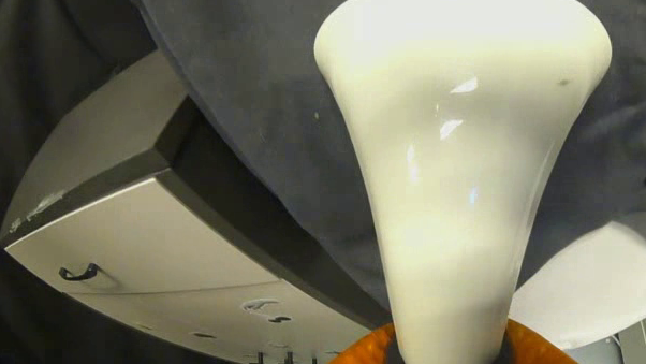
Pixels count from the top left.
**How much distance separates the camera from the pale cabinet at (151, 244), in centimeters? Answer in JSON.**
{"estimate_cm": 24.8}

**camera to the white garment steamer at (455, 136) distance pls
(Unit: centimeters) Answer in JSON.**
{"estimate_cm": 9.4}

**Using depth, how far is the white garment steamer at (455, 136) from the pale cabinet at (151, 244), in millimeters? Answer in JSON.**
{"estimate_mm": 243}

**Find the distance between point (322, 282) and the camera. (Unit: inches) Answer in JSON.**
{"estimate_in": 12.8}

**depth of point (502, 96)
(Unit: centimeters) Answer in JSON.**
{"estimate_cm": 8.9}

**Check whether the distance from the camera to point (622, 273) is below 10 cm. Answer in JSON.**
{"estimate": false}

